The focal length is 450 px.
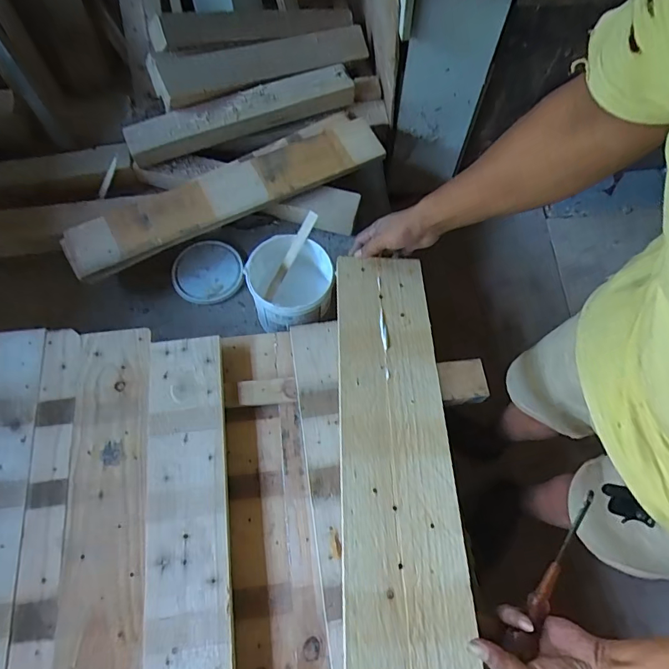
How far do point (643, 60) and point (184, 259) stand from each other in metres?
1.075

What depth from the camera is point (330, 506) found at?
0.777 m

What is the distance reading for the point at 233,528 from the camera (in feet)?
2.603

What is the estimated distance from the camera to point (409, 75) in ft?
3.832

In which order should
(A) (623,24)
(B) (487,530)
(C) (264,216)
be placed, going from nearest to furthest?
(A) (623,24) < (B) (487,530) < (C) (264,216)

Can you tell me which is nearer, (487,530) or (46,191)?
(487,530)

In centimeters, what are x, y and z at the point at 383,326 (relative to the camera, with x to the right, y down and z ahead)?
(7.1, -1.2, 64.5)

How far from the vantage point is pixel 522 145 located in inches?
17.86

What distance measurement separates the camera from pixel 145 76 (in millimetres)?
1324

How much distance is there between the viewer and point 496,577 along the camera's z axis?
3.367 feet

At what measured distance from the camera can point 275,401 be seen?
88.4 centimetres

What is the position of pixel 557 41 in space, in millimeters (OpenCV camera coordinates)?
(597, -782, 1193)

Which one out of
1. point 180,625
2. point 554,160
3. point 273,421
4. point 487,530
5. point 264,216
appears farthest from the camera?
point 264,216

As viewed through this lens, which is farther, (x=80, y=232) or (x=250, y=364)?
(x=80, y=232)

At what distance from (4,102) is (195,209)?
24.80 inches

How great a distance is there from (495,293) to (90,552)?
1218 millimetres

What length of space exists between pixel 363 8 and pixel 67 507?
1.617 m

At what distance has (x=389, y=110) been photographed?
128.5 centimetres

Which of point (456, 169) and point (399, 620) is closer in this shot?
point (399, 620)

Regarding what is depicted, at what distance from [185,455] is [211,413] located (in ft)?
0.282

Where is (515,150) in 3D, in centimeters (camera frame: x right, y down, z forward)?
(18.7, -19.0, 46.0)

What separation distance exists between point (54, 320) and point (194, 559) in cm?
77.2

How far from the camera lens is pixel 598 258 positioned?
153.4 centimetres
